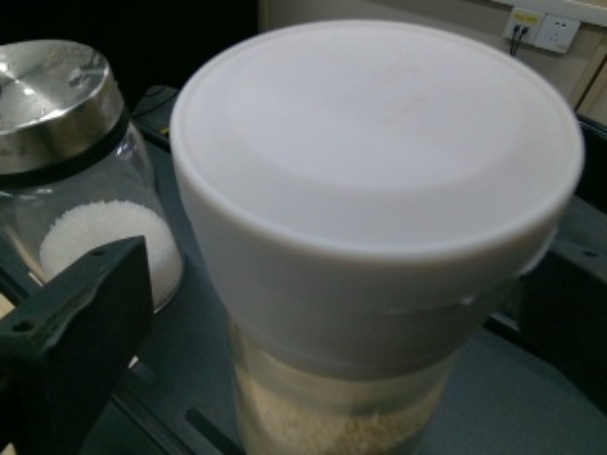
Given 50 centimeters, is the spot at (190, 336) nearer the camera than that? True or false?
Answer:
True
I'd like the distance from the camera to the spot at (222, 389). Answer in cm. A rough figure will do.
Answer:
18 centimeters
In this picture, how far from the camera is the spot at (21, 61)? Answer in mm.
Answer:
141 millimeters
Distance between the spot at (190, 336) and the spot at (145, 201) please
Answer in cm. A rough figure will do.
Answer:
7 centimeters
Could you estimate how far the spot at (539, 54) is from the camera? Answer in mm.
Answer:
1304 millimeters
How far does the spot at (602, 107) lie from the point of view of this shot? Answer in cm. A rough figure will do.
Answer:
131 centimeters
